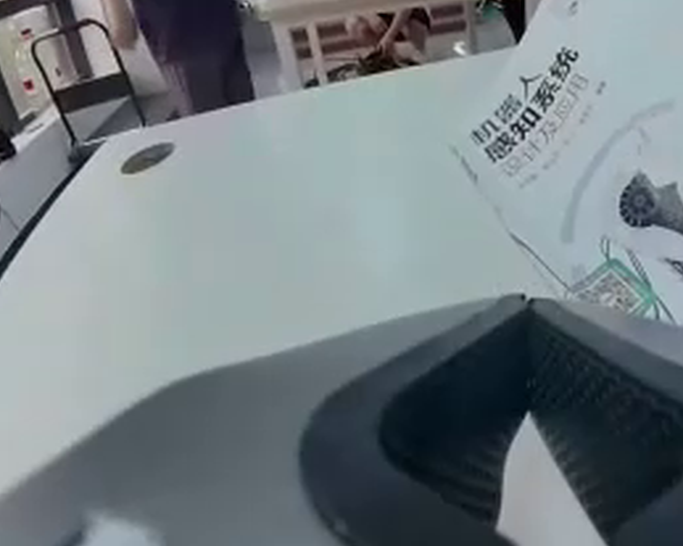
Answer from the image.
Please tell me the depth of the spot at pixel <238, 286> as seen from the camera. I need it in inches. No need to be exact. 10 inches, roughly.
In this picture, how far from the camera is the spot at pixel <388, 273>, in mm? The depth is 221 millimeters.
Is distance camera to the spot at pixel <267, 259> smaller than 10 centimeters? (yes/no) No.
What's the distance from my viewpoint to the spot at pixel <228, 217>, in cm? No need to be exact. It's roughly 30 centimeters from the lens.
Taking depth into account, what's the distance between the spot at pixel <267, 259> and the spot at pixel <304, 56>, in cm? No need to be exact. My estimate is 359 centimeters.
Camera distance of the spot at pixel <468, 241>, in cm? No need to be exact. About 22 centimeters.
